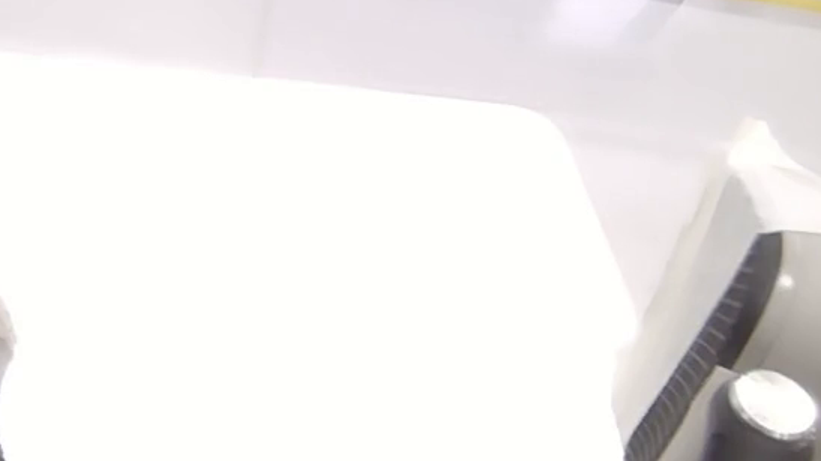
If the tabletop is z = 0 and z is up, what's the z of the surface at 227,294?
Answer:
0.0 centimeters
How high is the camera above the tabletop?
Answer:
28.6 centimeters
